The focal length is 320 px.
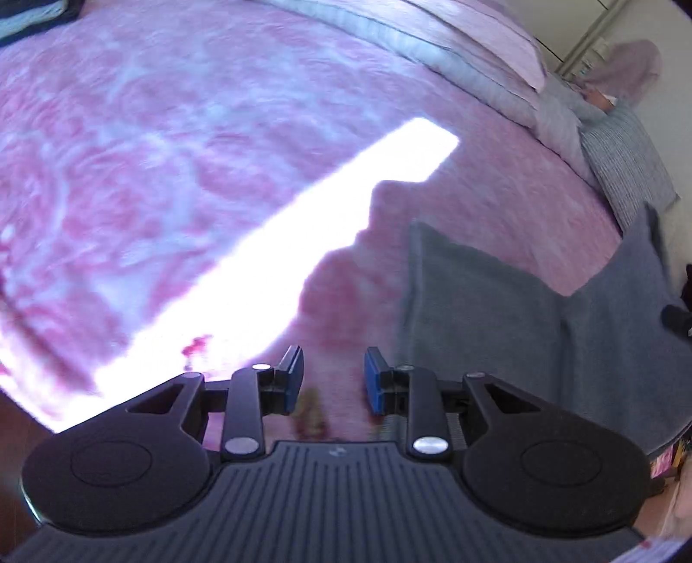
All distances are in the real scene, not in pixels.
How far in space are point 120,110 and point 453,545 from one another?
1.312 feet

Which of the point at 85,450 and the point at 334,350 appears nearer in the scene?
the point at 85,450

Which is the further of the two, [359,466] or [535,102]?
[535,102]

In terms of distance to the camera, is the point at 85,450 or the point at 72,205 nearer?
the point at 85,450

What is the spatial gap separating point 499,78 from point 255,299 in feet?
2.421

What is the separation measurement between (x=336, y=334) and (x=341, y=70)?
1.474 feet

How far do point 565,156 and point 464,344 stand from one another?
81.3 centimetres

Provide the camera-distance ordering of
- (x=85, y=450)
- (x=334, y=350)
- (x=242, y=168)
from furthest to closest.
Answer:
(x=242, y=168), (x=334, y=350), (x=85, y=450)

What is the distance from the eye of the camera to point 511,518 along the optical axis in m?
0.038

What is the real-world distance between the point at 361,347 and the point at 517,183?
0.471m

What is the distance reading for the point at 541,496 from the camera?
40 mm

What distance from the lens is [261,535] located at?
0.038 metres

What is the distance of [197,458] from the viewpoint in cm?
5.4

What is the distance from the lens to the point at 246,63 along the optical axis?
15.11 inches

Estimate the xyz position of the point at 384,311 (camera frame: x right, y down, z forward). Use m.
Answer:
(0.037, 0.027, 0.265)

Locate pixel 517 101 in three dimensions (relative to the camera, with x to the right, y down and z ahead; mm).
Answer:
(432, -426, 624)

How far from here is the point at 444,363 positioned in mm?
234

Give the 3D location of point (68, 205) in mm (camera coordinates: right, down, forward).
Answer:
(-212, -56, 187)

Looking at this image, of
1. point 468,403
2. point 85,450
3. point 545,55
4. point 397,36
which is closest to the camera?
point 85,450

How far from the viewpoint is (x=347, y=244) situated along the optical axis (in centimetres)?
28.7

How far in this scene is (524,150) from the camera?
630 millimetres

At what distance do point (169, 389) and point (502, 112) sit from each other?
867 millimetres

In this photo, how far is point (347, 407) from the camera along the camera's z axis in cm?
21.4
